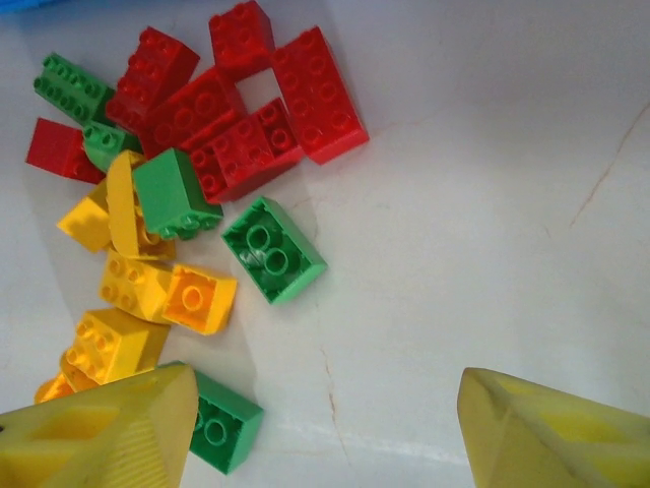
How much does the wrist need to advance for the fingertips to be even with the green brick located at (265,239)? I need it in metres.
0.123 m or so.

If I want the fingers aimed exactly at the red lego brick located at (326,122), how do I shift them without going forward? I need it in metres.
Slide 0.001 m to the left and 0.037 m up.

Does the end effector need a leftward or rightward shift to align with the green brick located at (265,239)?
Should be left.

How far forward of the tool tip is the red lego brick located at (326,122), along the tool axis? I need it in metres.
That'd be 0.137 m.

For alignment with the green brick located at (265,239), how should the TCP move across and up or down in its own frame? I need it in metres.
The alignment correction needed for the green brick located at (265,239) in the tool frame is 0.033 m to the left and 0.022 m down.

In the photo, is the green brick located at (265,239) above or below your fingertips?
The green brick located at (265,239) appears above the fingertips in the photo.

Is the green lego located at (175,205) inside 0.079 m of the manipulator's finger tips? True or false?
False.

